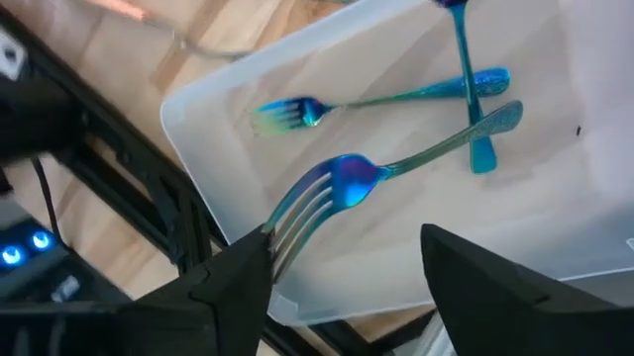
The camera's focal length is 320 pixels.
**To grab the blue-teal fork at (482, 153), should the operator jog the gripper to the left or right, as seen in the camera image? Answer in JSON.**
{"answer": "right"}

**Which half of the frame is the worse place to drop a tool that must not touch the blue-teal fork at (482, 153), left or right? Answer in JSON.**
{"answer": "right"}

